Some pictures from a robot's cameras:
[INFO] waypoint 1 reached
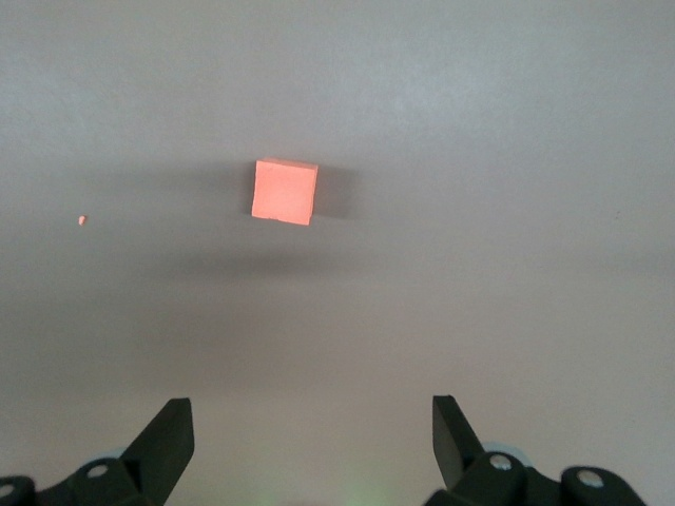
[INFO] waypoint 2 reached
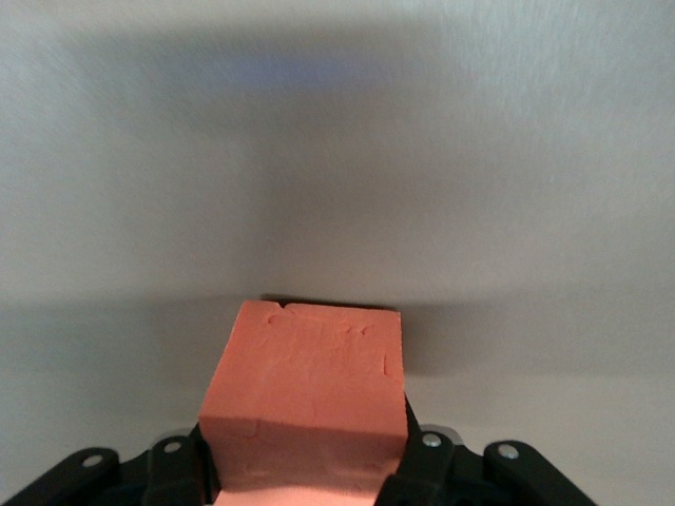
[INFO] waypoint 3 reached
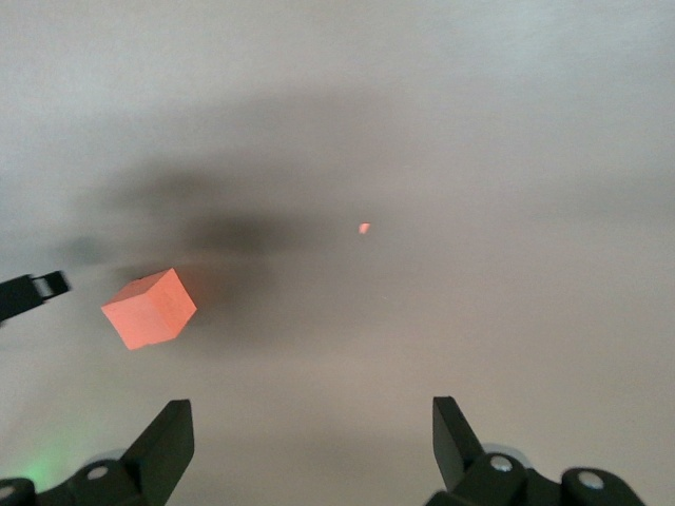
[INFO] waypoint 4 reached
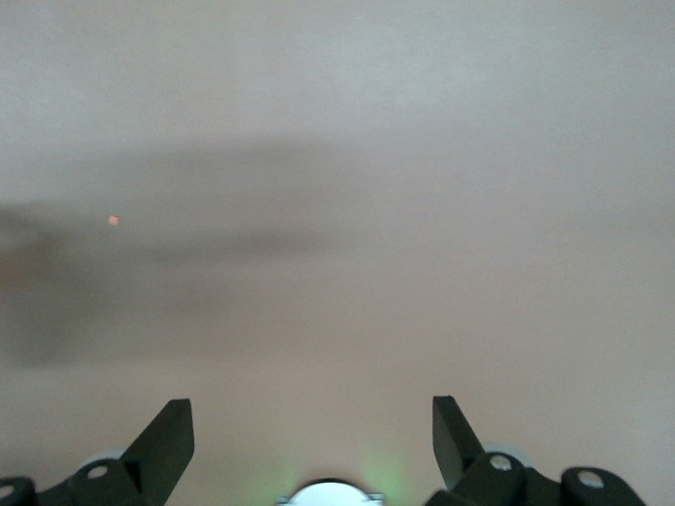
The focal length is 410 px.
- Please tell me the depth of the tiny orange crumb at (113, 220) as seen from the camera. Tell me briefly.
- That's 540 mm.
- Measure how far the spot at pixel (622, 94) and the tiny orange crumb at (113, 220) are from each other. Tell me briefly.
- I'd say 666 mm.
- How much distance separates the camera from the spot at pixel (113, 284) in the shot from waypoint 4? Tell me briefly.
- 569 mm or so.
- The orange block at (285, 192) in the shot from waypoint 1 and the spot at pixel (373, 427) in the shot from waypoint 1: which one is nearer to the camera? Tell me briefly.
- Should be the orange block at (285, 192) in the shot from waypoint 1.
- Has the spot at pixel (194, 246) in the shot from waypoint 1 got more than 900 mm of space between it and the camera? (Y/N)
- N
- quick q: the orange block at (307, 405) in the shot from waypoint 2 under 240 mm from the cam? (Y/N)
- Y
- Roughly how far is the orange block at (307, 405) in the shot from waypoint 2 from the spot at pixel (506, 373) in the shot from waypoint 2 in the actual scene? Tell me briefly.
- I get 88 mm.
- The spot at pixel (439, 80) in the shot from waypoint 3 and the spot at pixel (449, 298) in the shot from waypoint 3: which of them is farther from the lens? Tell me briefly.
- That would be the spot at pixel (449, 298) in the shot from waypoint 3.
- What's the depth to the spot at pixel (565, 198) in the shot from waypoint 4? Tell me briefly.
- The camera is 536 mm from the spot at pixel (565, 198) in the shot from waypoint 4.
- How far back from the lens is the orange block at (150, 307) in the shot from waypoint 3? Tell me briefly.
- About 411 mm from the camera.
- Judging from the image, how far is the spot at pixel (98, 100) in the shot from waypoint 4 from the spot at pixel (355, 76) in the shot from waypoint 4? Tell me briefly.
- My estimate is 313 mm.
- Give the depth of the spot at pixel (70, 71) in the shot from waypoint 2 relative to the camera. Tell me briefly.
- 131 mm, roughly.
